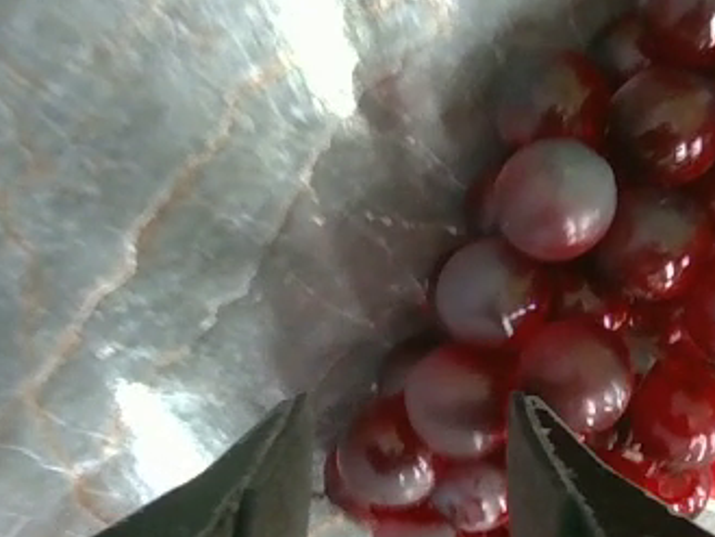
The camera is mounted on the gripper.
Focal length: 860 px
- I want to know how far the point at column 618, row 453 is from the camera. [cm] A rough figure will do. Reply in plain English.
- The depth of the point at column 618, row 453 is 16 centimeters.
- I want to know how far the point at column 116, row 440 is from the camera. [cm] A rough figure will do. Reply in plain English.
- The depth of the point at column 116, row 440 is 16 centimeters.
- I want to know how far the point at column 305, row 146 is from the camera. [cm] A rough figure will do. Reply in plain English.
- The depth of the point at column 305, row 146 is 15 centimeters.
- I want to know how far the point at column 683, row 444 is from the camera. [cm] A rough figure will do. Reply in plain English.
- The depth of the point at column 683, row 444 is 16 centimeters.
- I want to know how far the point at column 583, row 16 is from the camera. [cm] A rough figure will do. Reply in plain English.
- The depth of the point at column 583, row 16 is 16 centimeters.
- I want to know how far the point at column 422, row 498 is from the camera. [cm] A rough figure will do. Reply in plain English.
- The depth of the point at column 422, row 498 is 17 centimeters.
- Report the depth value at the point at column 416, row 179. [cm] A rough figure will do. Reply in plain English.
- From the viewpoint of this photo, the point at column 416, row 179 is 17 centimeters away.
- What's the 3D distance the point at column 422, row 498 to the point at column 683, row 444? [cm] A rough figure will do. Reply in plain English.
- The direct distance between the point at column 422, row 498 and the point at column 683, row 444 works out to 5 centimeters.
